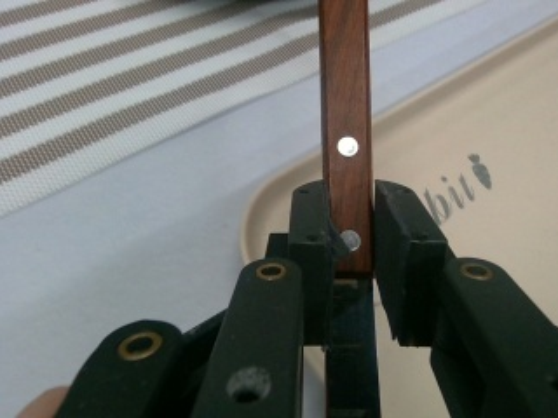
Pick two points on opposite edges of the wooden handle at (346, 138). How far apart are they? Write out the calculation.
Real span ≈ 1.2 cm
Endpoints: (324, 139), (369, 138)
Span in the image = √((369 − 324)² + (139 − 138)²) = 45 px
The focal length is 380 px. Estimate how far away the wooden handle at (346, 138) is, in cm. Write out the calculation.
Depth = focal length × real span / span in the image = 380 × 1.2 / 45 = 10.1 cm
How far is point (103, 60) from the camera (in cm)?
19.3
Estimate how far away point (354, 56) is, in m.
0.106
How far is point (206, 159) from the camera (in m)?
0.176
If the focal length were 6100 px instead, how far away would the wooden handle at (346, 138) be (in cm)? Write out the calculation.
Depth = focal length × real span / span in the image = 6100 × 1.2 / 45 = 162.7 cm
